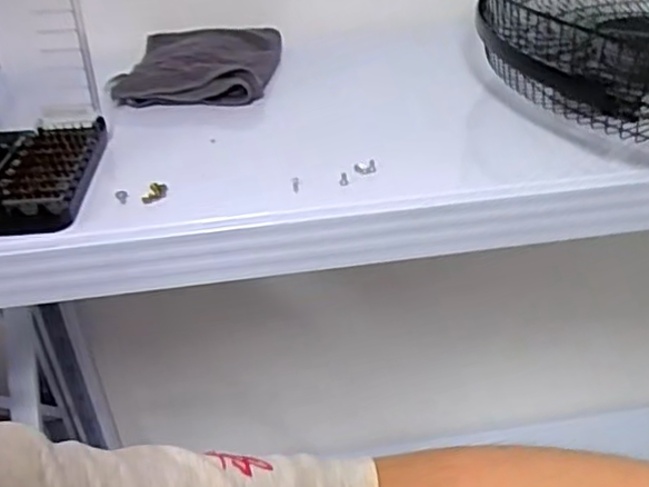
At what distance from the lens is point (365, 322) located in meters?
1.221

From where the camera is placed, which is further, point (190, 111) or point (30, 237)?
point (190, 111)

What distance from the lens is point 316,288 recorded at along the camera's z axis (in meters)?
1.131

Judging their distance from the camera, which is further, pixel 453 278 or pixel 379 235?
pixel 453 278

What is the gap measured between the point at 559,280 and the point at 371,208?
80.2 centimetres

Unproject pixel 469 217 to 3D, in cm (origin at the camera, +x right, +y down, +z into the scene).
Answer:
(11.4, -2.0, 53.9)

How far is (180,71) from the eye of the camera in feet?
2.327

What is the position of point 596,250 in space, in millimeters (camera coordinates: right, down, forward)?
(465, 12, 1175)

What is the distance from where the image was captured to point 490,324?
128.4 cm

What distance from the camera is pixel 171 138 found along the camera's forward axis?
71.4cm

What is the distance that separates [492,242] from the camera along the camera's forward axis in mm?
555

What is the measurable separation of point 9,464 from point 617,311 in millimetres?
1158

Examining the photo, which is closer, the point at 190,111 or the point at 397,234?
the point at 397,234

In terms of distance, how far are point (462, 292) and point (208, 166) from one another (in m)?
0.666

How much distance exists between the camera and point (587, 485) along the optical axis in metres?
0.259

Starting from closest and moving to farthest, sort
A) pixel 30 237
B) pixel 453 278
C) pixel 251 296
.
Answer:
pixel 30 237
pixel 251 296
pixel 453 278

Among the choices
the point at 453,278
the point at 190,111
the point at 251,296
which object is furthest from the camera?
the point at 453,278

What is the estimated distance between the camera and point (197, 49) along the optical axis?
0.774m

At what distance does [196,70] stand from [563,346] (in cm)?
89.4

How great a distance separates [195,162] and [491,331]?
766 millimetres

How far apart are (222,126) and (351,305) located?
550mm

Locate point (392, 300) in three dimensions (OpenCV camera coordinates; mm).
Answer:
(121, 102, 1224)

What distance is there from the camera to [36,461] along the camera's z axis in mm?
271
